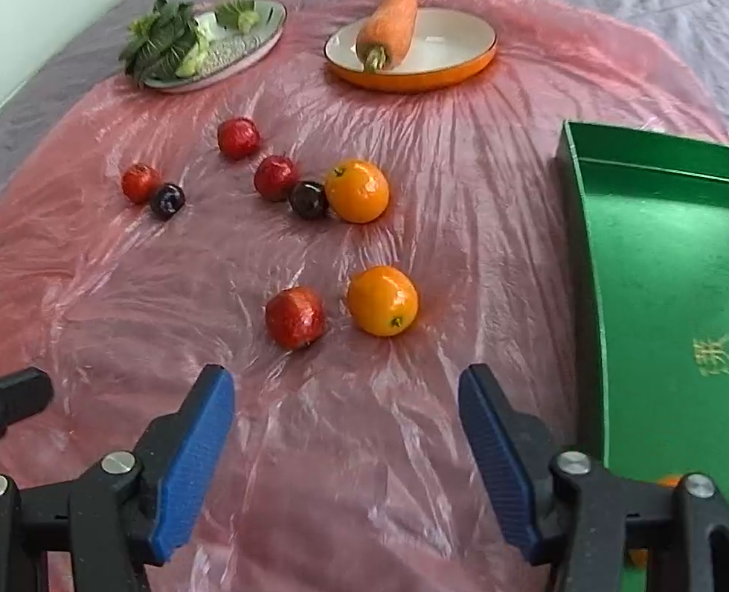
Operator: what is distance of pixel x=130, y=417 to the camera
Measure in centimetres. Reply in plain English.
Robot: In camera coordinates, pixel x=130, y=417 has a depth of 23.5 cm.
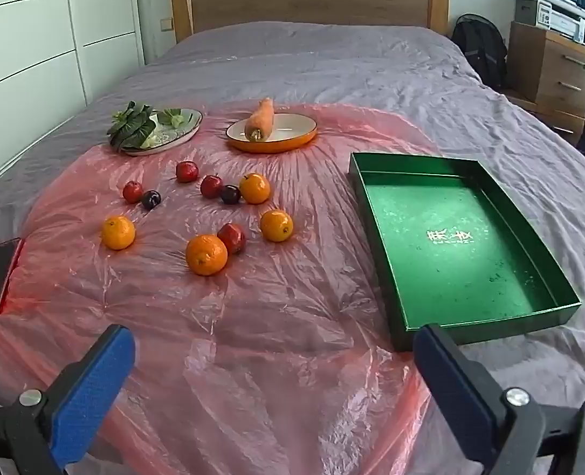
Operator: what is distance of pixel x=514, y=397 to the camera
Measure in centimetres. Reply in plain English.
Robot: In camera coordinates, pixel x=514, y=397 has a depth of 6.3 cm.
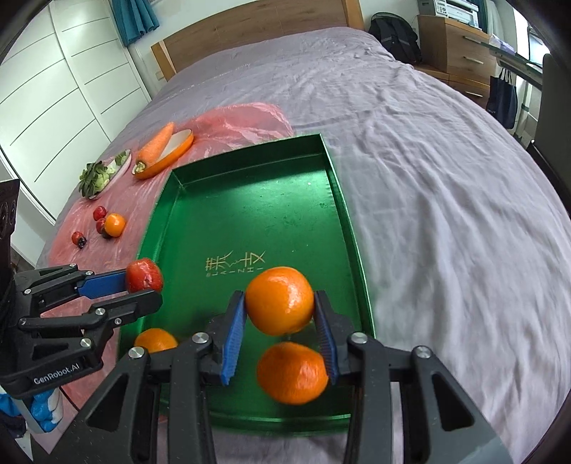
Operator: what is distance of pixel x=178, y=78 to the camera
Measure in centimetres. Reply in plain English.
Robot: In camera coordinates, pixel x=178, y=78 has a depth of 105.0 cm.
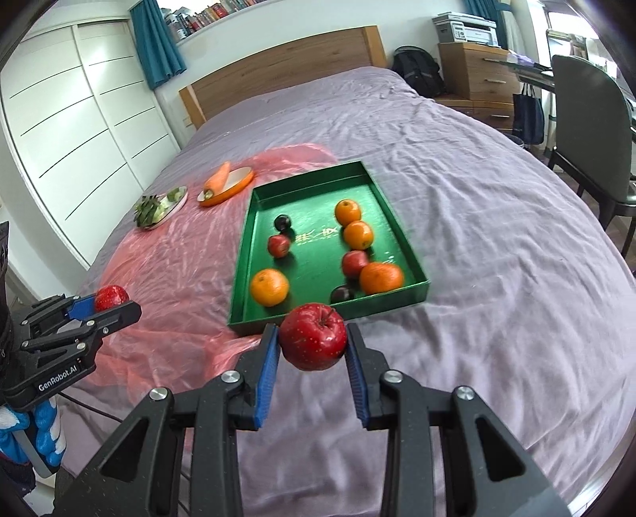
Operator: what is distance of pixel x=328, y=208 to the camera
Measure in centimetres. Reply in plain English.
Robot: In camera coordinates, pixel x=328, y=208 has a depth of 39.8 cm.
